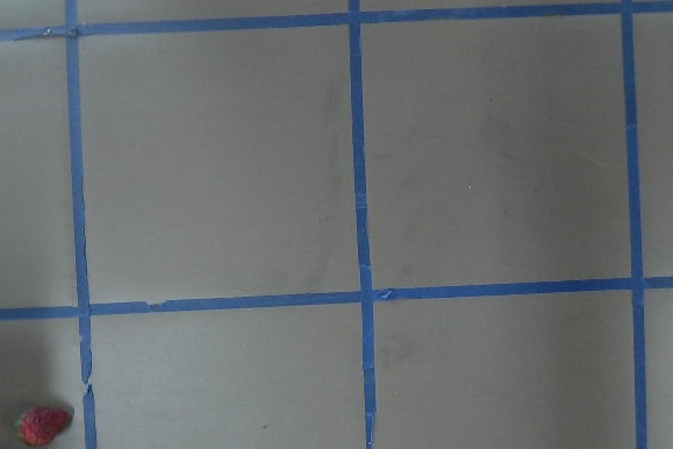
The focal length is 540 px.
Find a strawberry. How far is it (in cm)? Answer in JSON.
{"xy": [41, 423], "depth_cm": 43.9}
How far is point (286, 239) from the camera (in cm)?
46.2
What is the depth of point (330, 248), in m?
0.462
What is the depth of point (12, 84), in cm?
45.6
